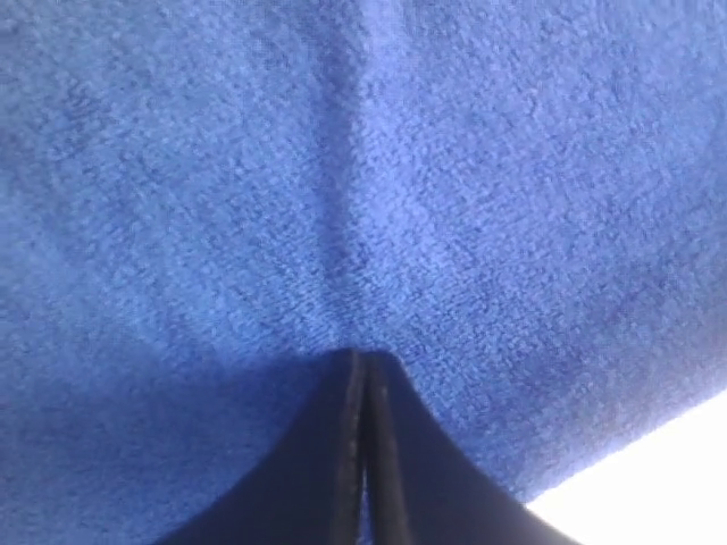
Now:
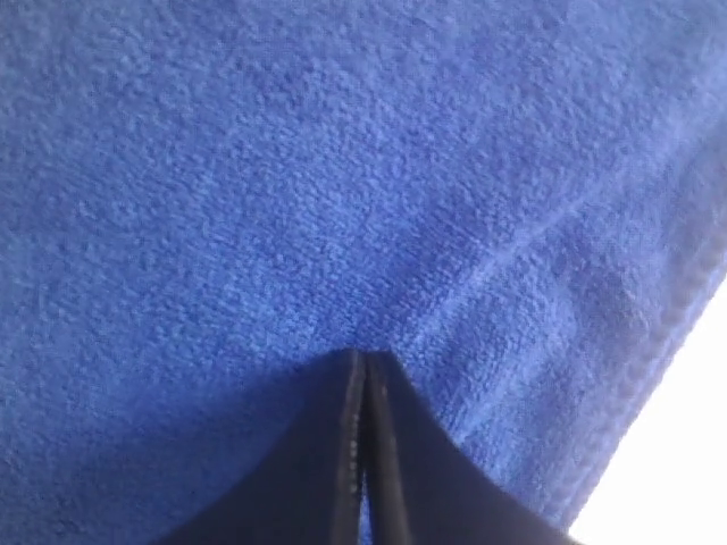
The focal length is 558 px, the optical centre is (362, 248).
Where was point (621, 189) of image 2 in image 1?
out of view
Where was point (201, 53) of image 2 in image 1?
out of view
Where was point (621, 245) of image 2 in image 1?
out of view
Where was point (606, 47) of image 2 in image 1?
out of view
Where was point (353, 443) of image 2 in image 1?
on the gripper
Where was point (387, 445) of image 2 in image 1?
on the gripper
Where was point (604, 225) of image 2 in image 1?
out of view
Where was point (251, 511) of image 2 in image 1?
on the gripper
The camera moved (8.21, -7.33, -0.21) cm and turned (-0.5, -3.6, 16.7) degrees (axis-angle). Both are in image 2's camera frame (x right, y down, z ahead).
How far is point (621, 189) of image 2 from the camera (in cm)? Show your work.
Match in image 1: out of view, so can't triangulate
Depth ≈ 12.1 cm
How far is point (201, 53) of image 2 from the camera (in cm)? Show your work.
Match in image 1: out of view, so can't triangulate
Depth ≈ 9.6 cm
